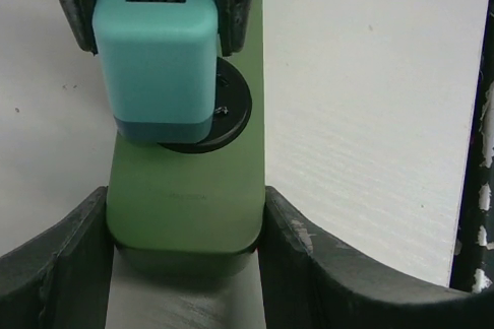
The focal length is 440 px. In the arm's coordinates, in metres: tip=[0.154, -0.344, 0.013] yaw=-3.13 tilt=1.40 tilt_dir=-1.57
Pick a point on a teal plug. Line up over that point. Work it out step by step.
Teal plug: at (157, 49)
Going straight down, the gripper lands at: (187, 196)
Gap right in the image ≈ -0.008 m
Gap up in the image ≈ 0.002 m
Image right, in the arm's axes = (cos(yaw), sin(yaw)) = (cos(-3.13), sin(-3.13)) = (-1.000, -0.012)
Image up, in the arm's axes = (-sin(yaw), cos(yaw)) = (0.012, -1.000)
Move = gap right * image right + gap up * image up = -0.008 * (-1.000, -0.012) + 0.002 * (0.012, -1.000) = (0.008, -0.002) m
Goal = tip + move = (0.154, -0.344) + (0.008, -0.002) = (0.162, -0.346) m
Length of the move = sqrt(0.008^2 + (-0.002)^2) = 0.008 m
Lined up before the move (within 0.02 m)? 0.008 < 0.02, so yes
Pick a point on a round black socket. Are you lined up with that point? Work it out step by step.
Round black socket: at (231, 112)
Going straight down, the gripper lands at: (187, 196)
Gap right in the image ≈ 0.013 m
Gap up in the image ≈ 0.017 m
Image right, in the arm's axes = (cos(yaw), sin(yaw)) = (cos(-3.13), sin(-3.13)) = (-1.000, -0.012)
Image up, in the arm's axes = (-sin(yaw), cos(yaw)) = (0.012, -1.000)
Move = gap right * image right + gap up * image up = 0.013 * (-1.000, -0.012) + 0.017 * (0.012, -1.000) = (-0.013, -0.017) m
Goal = tip + move = (0.154, -0.344) + (-0.013, -0.017) = (0.141, -0.361) m
Length of the move = sqrt((-0.013)^2 + (-0.017)^2) = 0.021 m
Lined up (within 0.02 m)? 0.021 >= 0.02, so no
